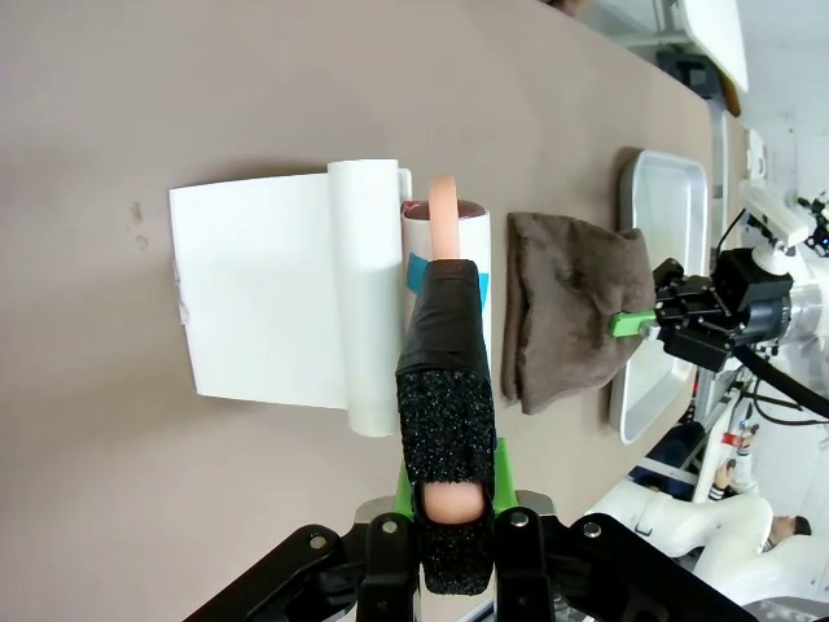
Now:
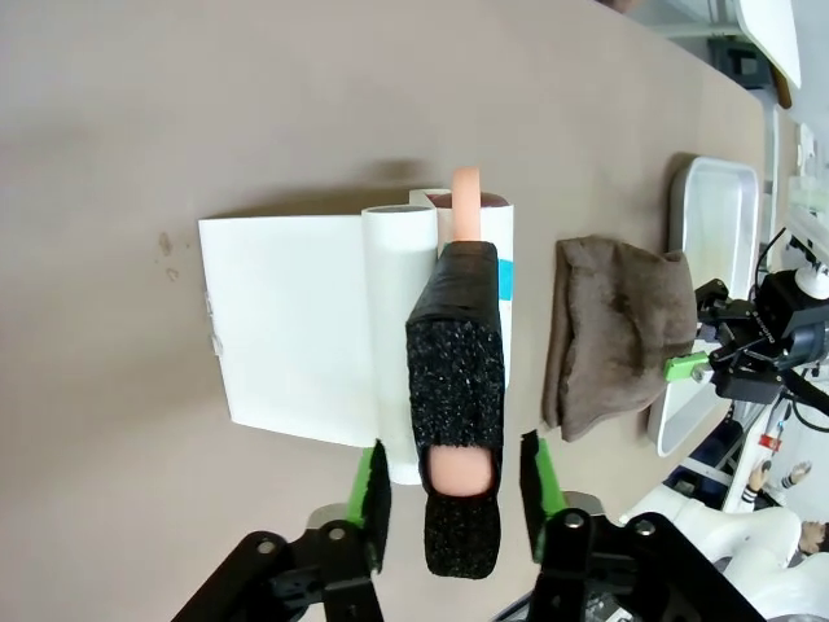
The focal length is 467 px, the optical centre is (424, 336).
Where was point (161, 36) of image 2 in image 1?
[141, 19]
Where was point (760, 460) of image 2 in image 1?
[725, 458]
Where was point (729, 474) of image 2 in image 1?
[695, 474]
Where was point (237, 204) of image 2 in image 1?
[206, 175]
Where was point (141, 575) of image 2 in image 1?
[107, 562]
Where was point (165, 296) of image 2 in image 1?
[134, 263]
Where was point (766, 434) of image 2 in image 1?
[728, 432]
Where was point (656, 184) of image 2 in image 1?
[604, 175]
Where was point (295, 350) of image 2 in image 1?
[262, 309]
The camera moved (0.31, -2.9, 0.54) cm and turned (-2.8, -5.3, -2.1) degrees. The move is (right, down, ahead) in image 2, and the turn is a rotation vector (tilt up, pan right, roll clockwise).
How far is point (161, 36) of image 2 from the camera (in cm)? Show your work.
Same point in image 1: (141, 19)
Lens distortion: too large to triangulate
Depth by eye: about 15.1 cm
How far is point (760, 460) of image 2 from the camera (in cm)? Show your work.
Same point in image 1: (725, 458)
Lens distortion: too large to triangulate
Depth by eye: about 175.3 cm
